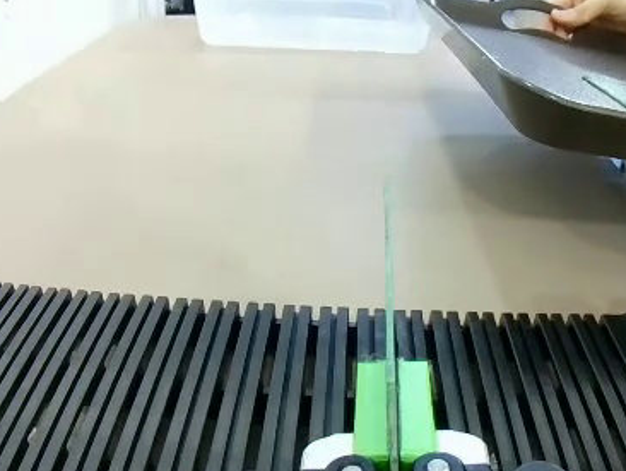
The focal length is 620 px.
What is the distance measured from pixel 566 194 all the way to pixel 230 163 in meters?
0.244

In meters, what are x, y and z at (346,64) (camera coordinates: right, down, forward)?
(0.037, -0.202, 0.710)

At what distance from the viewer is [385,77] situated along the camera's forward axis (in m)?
0.660

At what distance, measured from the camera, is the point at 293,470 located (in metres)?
0.187

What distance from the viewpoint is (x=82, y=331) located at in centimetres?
24.6

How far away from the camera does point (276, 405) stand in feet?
0.697

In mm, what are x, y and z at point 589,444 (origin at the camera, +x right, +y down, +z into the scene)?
(96, 75, 194)

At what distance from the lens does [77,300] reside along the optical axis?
0.262 m

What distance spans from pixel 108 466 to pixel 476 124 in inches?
17.63

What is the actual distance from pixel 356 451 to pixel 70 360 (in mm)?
157

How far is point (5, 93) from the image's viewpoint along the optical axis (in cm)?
89.5

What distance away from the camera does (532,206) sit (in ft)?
1.298

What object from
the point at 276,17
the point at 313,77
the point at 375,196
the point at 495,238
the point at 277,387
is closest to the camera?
the point at 277,387

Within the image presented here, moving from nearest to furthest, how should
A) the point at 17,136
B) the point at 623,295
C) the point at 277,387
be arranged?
1. the point at 277,387
2. the point at 623,295
3. the point at 17,136

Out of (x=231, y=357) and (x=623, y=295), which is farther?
(x=623, y=295)

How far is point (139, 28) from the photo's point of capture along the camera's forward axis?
881 mm

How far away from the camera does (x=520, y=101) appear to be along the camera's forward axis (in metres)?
0.301

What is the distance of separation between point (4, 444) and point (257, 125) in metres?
0.365

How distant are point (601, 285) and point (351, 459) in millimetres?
252

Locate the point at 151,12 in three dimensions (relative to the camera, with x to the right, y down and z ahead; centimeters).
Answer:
(-61.3, -81.4, 214.2)

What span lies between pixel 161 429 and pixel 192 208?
199 millimetres

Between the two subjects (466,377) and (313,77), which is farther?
(313,77)
